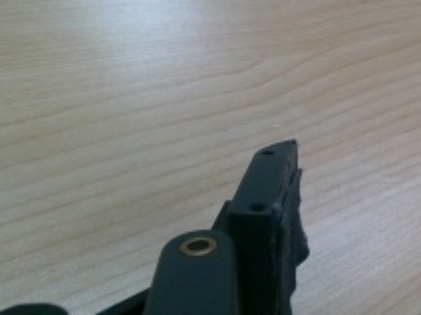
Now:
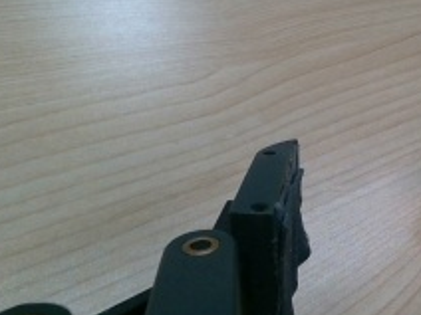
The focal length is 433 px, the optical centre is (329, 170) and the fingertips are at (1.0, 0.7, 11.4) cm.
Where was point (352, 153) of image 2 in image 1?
[398, 145]
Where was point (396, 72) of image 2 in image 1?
out of view
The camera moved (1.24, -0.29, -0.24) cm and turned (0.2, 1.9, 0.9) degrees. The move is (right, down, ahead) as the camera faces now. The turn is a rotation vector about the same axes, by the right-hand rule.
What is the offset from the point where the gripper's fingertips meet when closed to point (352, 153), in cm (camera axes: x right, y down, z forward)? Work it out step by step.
Match in image 1: (398, 145)
Lens distortion: small
Corrected for the turn = (398, 145) rotated by (-0.2, -1.9, -0.9) degrees = (383, 146)
Disparity in x = 383 - 352 = 31 px
Pixels from centre = 383 - 329 = 54 px
Depth = (focal length * move right - pixels from centre * move ahead) / disparity = (433 * 1.24 - 54 * (-0.24)) / 31 = (536.92 - (-12.96)) / 31 = 549.88 / 31 = 17.7 cm
Right of the camera = (x - centre x) * depth / focal length = (352 - 329) * 17.7 / 433 = 0.9 cm
Down from the camera = (y - centre y) * depth / focal length = (153 - 170) * 17.7 / 433 = -0.7 cm
Offset = (right, down, depth) - fingertips = (0.9, -0.7, 17.7) - (1.0, 0.7, 11.4) = (-0.1, -1.4, 6.3) cm
Between the fingers? no
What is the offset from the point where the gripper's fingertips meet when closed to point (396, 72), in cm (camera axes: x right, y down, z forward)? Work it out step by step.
Match in image 1: out of view, so can't triangulate
Depth by eye ~ 21.7 cm
Right of the camera = (x - centre x) * depth / focal length = (396 - 329) * 21.7 / 433 = 3.4 cm
Down from the camera = (y - centre y) * depth / focal length = (72 - 170) * 21.7 / 433 = -4.9 cm
Offset = (right, down, depth) - fingertips = (3.4, -4.9, 21.7) - (1.0, 0.7, 11.4) = (2.4, -5.6, 10.3) cm
Between the fingers? no
